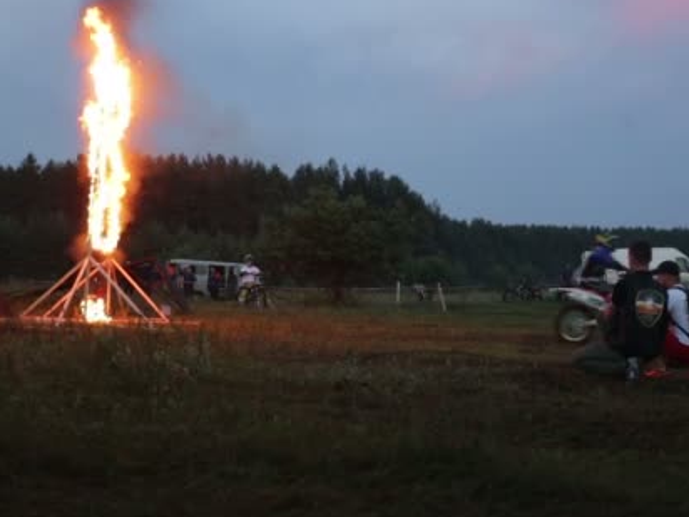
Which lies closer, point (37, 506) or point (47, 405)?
point (37, 506)

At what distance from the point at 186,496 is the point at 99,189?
16.1m

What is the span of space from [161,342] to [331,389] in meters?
3.63

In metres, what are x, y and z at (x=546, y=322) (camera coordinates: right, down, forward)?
(4.75, 1.50, 28.60)

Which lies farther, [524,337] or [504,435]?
[524,337]

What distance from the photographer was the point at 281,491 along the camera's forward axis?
6076mm

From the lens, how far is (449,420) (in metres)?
8.48

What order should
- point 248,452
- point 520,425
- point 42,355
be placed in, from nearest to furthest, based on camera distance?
1. point 248,452
2. point 520,425
3. point 42,355

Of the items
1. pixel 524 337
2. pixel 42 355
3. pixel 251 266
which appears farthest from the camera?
pixel 251 266

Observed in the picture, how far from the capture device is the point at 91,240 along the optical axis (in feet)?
72.7

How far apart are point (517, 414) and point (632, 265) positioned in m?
3.43

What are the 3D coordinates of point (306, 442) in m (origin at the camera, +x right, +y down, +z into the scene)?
(-0.22, 1.08, 7.16)

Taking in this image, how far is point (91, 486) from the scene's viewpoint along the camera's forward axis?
629 centimetres

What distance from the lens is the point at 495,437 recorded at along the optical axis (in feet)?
25.4

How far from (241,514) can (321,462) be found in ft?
3.70

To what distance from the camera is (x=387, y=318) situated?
27539 mm

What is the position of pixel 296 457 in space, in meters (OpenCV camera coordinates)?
(-0.27, 1.11, 6.79)

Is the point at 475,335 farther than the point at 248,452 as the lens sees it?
Yes

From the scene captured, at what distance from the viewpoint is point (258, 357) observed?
1372 cm

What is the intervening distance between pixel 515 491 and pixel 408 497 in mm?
550

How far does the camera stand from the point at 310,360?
44.5ft

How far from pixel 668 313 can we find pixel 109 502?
23.2ft

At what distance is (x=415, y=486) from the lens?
245 inches
